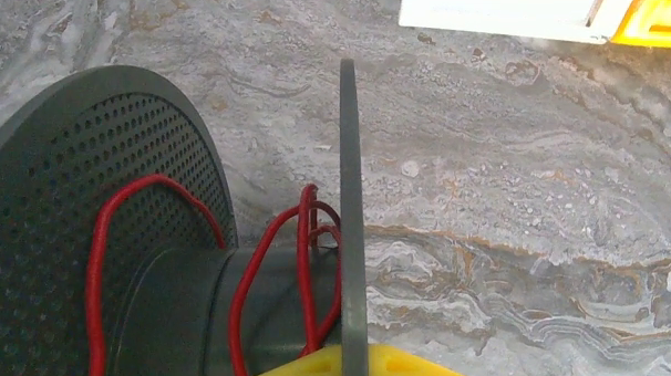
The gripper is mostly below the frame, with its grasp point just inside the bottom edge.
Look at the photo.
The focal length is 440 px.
I need to center on the spool located at (53,216). Shift left or right?
left
How far is the spool located at (53,216) in front of your fingers, counting only the direction they point? Round it. Spell it out.
two centimetres
